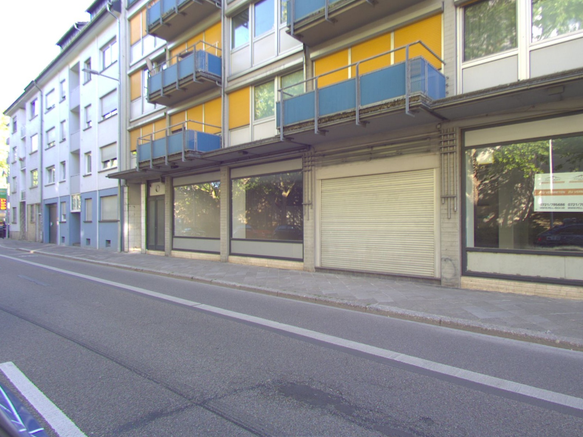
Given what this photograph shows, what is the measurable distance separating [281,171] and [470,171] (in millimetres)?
5460

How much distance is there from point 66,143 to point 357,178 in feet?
76.9

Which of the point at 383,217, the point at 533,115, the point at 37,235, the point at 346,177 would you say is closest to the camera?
the point at 533,115

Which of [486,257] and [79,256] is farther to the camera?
[79,256]

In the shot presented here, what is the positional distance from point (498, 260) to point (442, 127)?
3.00 metres

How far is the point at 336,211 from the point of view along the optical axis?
9987mm

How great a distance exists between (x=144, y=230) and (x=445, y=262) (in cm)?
1389

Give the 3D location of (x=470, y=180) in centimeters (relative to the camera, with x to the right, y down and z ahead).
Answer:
(397, -82, 803)

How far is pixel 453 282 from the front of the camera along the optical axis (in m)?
7.81

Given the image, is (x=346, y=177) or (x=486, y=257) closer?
(x=486, y=257)

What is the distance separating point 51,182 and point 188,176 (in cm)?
2031

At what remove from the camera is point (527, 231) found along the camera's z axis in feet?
44.1

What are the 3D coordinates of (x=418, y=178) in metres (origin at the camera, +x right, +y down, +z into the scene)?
(2.96, -0.90, 8.46)

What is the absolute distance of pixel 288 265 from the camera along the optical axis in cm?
1116

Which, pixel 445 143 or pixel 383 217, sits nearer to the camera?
pixel 445 143

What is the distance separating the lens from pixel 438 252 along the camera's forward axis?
8.11 meters

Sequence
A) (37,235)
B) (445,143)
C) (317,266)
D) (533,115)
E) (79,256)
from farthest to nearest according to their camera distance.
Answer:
1. (37,235)
2. (79,256)
3. (317,266)
4. (445,143)
5. (533,115)

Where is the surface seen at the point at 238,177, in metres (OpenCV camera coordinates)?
(-1.86, -1.41, 12.83)

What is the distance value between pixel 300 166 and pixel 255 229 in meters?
9.07

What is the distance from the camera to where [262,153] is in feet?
37.9

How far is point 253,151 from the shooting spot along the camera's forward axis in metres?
11.4

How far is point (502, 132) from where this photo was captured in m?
7.26

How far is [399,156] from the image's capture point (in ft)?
28.6
